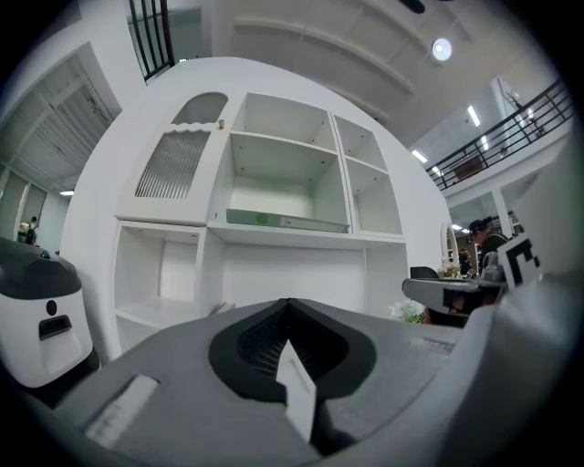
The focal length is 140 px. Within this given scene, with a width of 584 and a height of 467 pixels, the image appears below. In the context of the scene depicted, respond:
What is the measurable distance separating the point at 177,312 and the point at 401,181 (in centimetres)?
174.5

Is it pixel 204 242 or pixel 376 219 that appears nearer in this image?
pixel 204 242

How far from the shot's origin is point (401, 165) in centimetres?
108.1

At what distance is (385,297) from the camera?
533mm

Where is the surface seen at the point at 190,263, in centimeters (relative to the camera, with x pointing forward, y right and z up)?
(47.8, -40.5, -12.3)

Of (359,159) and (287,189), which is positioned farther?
(359,159)

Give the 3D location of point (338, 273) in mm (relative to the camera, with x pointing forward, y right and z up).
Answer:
(633, 229, -197)

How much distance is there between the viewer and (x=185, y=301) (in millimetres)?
437

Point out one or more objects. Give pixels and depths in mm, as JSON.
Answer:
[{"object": "thin green strip", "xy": [284, 220], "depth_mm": 332}]

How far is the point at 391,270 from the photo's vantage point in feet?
1.74

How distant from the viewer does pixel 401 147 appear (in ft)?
4.08

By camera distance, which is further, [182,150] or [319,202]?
[319,202]

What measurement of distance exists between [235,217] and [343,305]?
2.044 feet

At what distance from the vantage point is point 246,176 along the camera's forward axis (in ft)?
2.00

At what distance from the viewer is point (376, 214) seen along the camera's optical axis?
62.4 cm

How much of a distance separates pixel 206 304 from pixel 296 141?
57.5cm

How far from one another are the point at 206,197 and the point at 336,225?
0.34m

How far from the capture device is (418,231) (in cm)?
89.5
